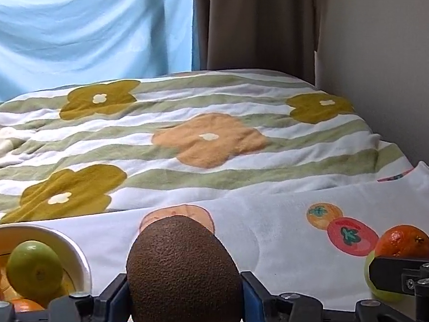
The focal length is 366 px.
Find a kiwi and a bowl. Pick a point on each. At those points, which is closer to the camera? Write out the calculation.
Kiwi: at (184, 286), depth ~ 12.8 cm
Bowl: at (75, 250), depth ~ 32.5 cm
Compare the depths: 12.8 < 32.5
Closer: kiwi
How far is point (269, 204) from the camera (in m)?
0.424
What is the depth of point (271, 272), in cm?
34.0
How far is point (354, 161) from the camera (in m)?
0.797
